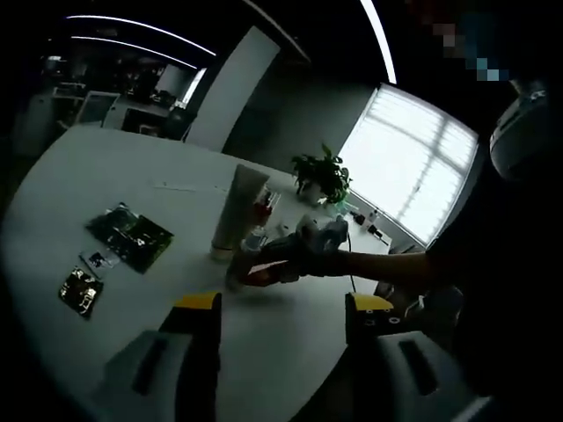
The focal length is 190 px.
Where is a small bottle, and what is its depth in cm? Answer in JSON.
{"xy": [243, 259], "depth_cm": 26.8}
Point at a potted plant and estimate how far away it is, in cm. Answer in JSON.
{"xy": [321, 176], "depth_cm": 107.2}
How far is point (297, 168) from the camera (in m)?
1.129
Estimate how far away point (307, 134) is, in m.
2.790
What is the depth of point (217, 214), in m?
0.477
